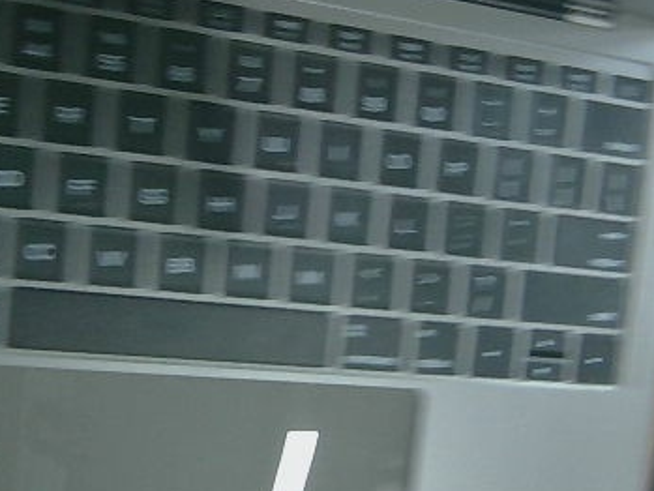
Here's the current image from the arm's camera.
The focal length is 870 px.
The picture puts the spot at pixel column 250, row 27 at a depth of 24.2 centimeters.
The direct distance between the spot at pixel column 229, row 302 and the spot at pixel column 267, row 15 works out to 8.3 centimeters.
The spot at pixel column 520, row 66 is at a depth of 26.7 centimeters.
Of the spot at pixel column 578, row 64 and the spot at pixel column 145, row 42, nearest the camera position is the spot at pixel column 145, row 42.
In this image, the depth of the spot at pixel column 267, row 15 is roughly 24.3 centimeters.
The spot at pixel column 578, row 325 sits 28.4 centimeters from the camera.
